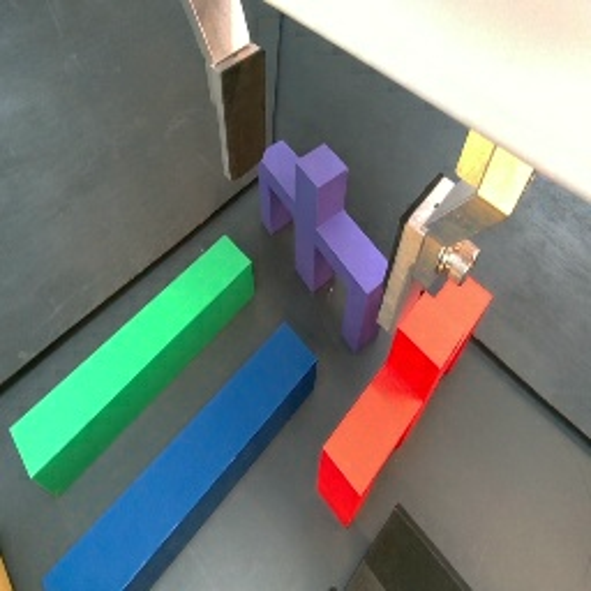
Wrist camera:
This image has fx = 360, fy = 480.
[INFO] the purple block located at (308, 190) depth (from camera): 11.2 inches.
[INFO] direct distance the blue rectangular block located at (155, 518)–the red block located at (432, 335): 7.5 inches.
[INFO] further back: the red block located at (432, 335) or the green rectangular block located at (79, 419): The green rectangular block.
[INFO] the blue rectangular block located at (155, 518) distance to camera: 8.9 inches.
